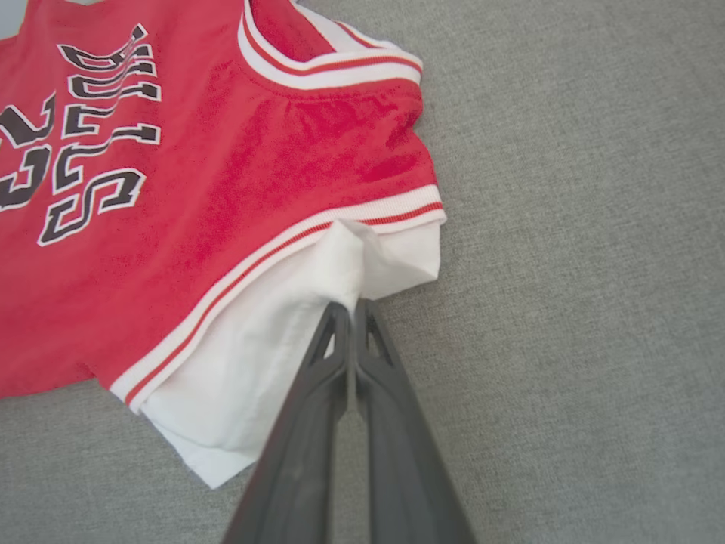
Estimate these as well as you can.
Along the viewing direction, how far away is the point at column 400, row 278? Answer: 143 mm
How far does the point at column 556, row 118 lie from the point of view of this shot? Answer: 161 mm
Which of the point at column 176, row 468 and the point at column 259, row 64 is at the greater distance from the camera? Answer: the point at column 259, row 64
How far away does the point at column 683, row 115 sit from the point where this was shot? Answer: 153 mm
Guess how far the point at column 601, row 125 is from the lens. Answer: 157 mm
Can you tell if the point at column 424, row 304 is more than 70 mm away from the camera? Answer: yes
